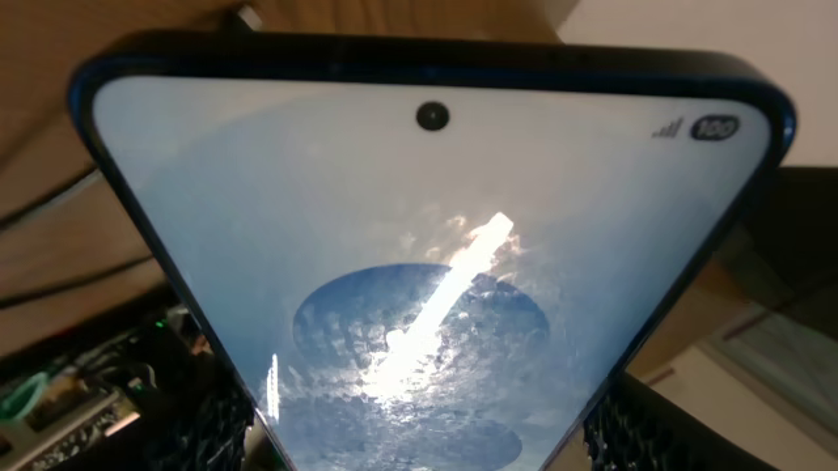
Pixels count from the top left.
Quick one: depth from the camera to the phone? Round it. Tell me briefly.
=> 6 cm, roughly.
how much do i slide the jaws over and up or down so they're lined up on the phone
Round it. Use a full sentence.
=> Move the gripper 0 cm to the right and 5 cm up.
